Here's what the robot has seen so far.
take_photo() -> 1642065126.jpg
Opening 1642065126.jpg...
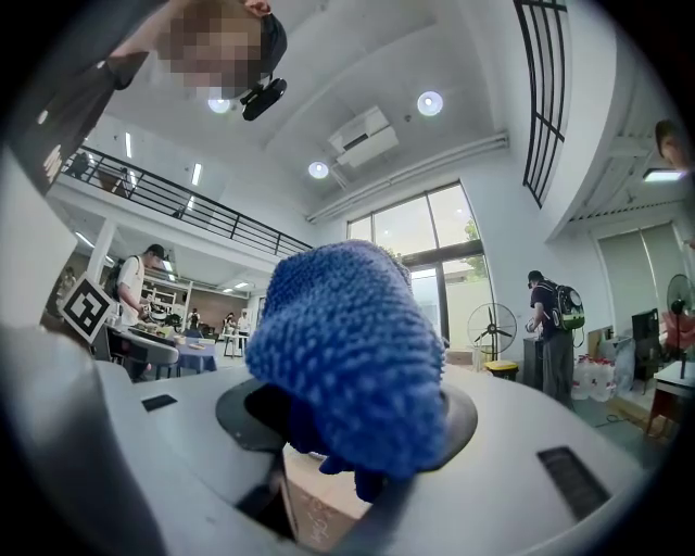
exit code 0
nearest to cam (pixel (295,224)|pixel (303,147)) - pixel (303,147)
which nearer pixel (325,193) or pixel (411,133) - pixel (411,133)
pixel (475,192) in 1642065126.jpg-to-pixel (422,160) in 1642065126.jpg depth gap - 0.46 m
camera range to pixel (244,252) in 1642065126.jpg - 3.50 m
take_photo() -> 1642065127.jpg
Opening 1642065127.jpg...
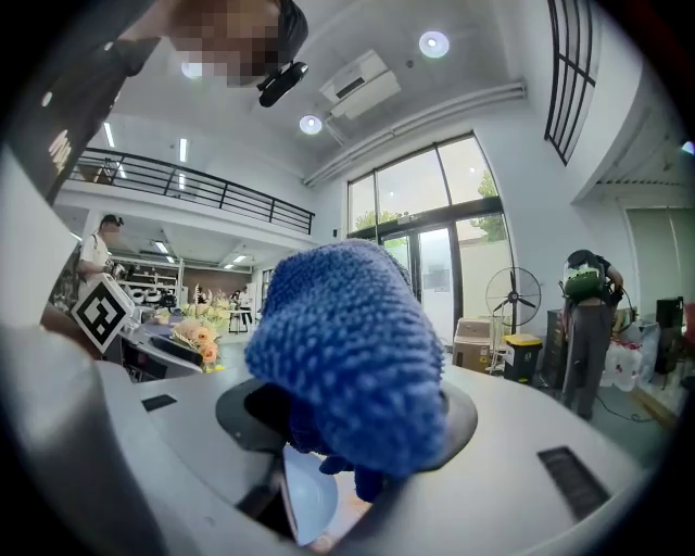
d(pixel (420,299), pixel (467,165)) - 2.91 m
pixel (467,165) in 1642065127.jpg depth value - 2.50 m
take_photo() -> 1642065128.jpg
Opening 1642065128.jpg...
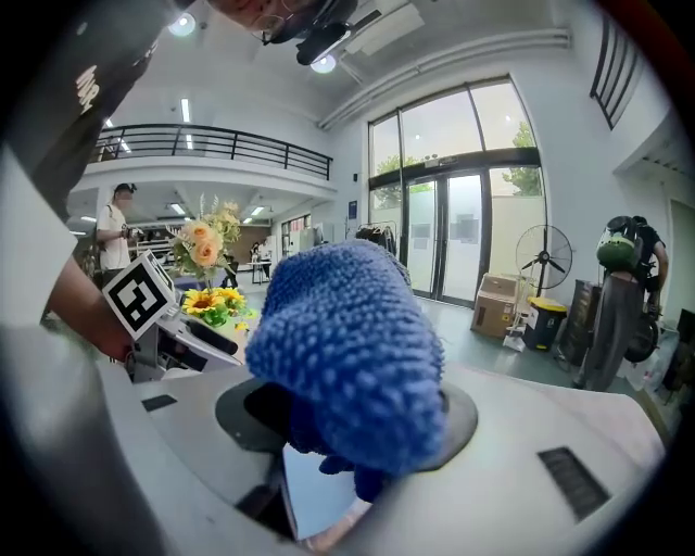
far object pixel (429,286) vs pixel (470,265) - pixel (429,286)
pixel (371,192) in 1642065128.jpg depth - 3.84 m
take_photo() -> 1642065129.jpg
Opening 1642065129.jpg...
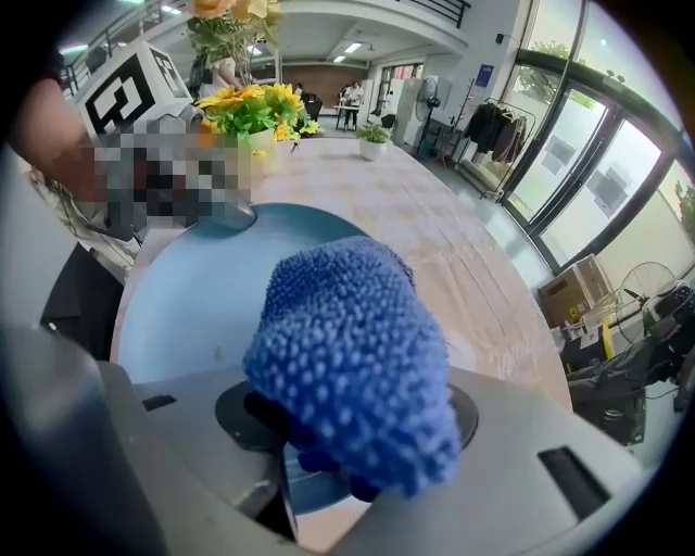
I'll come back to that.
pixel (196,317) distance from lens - 0.09 m
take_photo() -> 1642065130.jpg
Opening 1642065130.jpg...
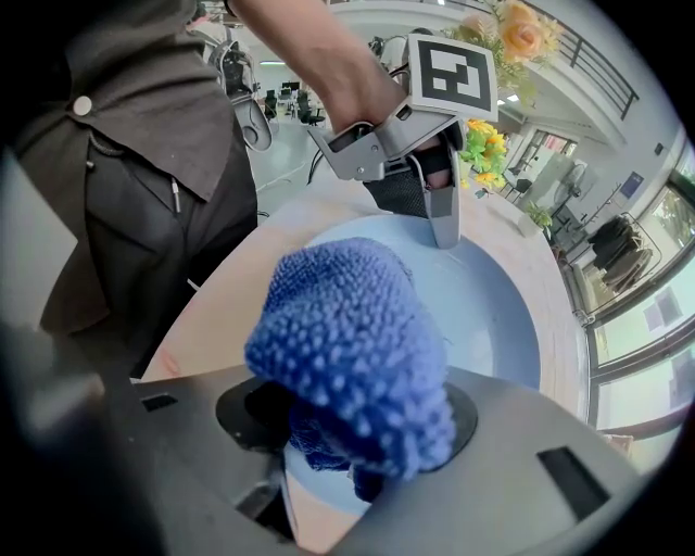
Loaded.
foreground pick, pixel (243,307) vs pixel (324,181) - pixel (243,307)
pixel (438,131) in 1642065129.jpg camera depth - 2.45 m
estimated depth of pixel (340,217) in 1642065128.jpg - 4.32 m
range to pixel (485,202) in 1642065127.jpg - 2.28 m
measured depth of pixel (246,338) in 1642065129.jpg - 0.10 m
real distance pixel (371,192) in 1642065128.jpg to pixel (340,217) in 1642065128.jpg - 1.06 m
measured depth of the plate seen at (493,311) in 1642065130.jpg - 0.14 m
